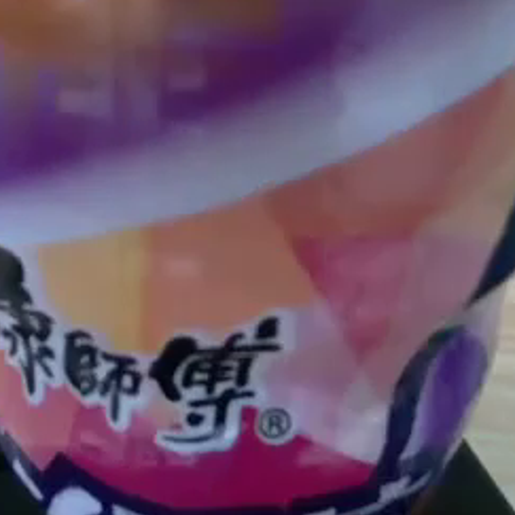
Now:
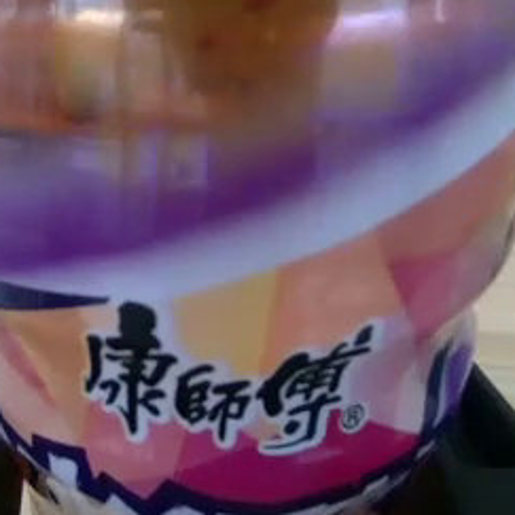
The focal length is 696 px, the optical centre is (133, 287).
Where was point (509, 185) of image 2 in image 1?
moved
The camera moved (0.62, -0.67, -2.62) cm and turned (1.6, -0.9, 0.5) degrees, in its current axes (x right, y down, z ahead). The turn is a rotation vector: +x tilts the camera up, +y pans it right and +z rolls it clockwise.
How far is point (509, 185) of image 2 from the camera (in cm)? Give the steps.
Match in image 1: it moved, so can't triangulate
Estimated depth ~ 6.3 cm
